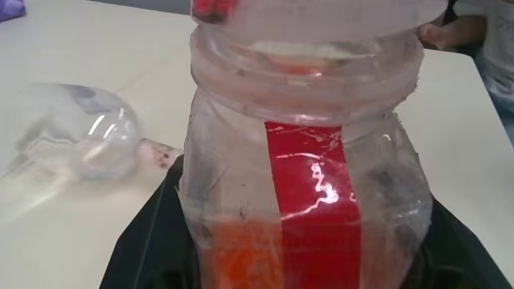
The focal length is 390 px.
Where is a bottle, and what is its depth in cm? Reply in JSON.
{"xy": [307, 202], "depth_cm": 5.7}
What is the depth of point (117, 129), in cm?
27.7
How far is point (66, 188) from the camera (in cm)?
28.0
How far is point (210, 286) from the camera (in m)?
0.064
